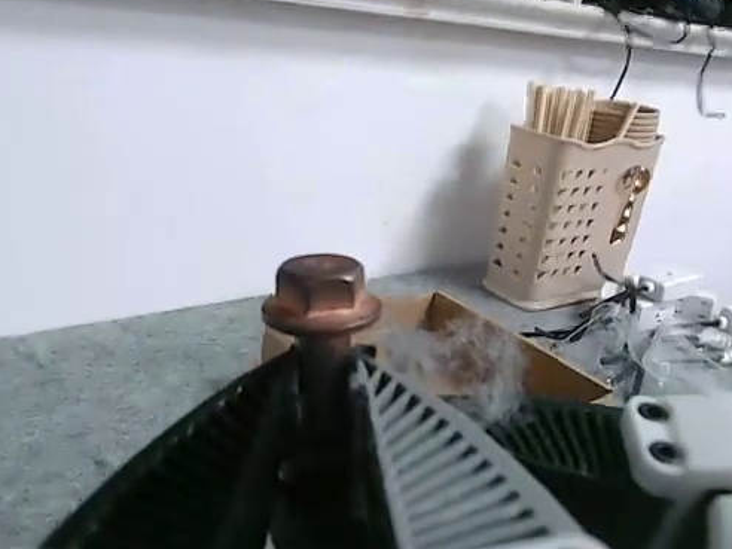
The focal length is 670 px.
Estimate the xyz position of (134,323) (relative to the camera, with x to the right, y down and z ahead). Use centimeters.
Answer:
(-17.0, 3.6, 49.0)

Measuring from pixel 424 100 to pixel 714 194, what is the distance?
0.47 metres

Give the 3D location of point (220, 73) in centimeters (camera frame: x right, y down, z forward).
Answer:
(-10.4, -14.4, 47.6)

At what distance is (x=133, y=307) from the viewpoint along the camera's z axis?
499 mm

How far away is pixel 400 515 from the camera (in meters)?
0.08

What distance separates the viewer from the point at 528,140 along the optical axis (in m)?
0.56

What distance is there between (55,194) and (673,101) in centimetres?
63.4

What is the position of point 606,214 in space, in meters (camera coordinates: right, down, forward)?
(0.206, -0.051, 0.586)

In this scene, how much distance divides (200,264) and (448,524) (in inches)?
18.24

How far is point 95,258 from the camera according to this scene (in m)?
0.47

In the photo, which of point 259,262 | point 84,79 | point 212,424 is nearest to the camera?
point 212,424

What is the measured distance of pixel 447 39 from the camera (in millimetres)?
577

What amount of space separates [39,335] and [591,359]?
1.300 ft

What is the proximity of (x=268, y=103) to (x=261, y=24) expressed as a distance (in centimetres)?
5.7

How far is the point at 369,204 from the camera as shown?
597mm

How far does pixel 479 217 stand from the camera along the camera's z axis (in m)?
0.68

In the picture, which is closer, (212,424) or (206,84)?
(212,424)

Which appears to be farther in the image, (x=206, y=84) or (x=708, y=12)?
(x=708, y=12)

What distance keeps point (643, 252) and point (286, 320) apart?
772 millimetres

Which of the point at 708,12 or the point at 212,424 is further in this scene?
the point at 708,12

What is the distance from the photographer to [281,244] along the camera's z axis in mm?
559

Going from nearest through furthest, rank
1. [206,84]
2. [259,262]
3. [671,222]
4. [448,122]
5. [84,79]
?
[84,79], [206,84], [259,262], [448,122], [671,222]

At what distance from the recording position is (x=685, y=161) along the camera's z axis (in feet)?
2.61
